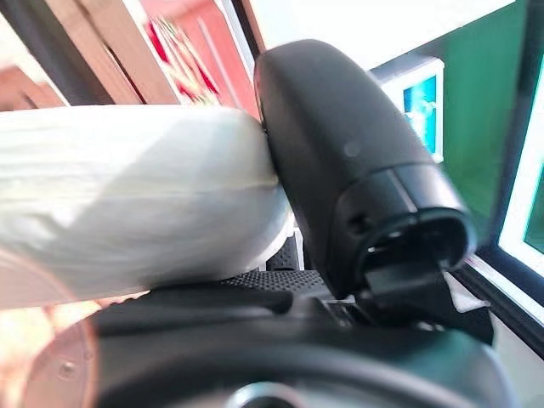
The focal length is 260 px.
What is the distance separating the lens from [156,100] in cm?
43.2

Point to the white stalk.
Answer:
[127,195]
